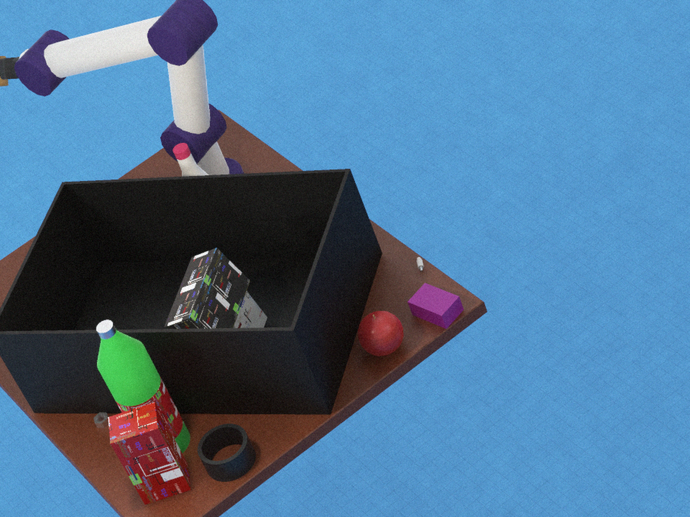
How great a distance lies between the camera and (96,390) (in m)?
3.529

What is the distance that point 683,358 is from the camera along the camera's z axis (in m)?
4.348

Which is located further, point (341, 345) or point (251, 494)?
point (251, 494)

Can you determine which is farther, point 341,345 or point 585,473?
point 585,473

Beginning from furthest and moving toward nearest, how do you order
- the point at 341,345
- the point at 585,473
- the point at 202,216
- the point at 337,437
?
the point at 337,437
the point at 585,473
the point at 202,216
the point at 341,345

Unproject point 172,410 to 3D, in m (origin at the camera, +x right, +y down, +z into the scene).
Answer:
(-0.303, 0.267, 3.400)

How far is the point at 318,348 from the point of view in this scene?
132.37 inches

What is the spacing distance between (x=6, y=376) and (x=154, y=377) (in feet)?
1.657

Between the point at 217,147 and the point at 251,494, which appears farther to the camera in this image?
the point at 251,494

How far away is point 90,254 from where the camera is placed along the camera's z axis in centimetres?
382.8

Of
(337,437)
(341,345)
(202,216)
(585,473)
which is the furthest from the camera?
(337,437)

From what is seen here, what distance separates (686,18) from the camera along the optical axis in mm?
5209

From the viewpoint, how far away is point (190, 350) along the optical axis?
3373 millimetres

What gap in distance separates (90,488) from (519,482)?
3.446 feet

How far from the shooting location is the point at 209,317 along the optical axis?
11.172 ft

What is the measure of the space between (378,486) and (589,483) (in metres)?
0.483

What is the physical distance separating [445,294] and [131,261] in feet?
2.334

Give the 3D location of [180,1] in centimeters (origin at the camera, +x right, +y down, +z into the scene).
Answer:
(-30.7, -47.8, 359.8)

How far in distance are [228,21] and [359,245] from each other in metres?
2.388

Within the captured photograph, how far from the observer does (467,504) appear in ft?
13.860

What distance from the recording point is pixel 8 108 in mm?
5821

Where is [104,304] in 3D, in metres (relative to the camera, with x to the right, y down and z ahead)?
(-0.472, 0.090, 3.792)

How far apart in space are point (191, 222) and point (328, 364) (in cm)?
49.2
